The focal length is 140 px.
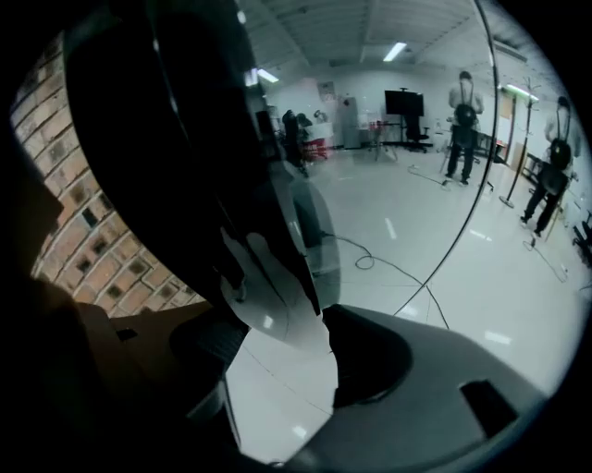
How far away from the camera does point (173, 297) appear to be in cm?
34.7
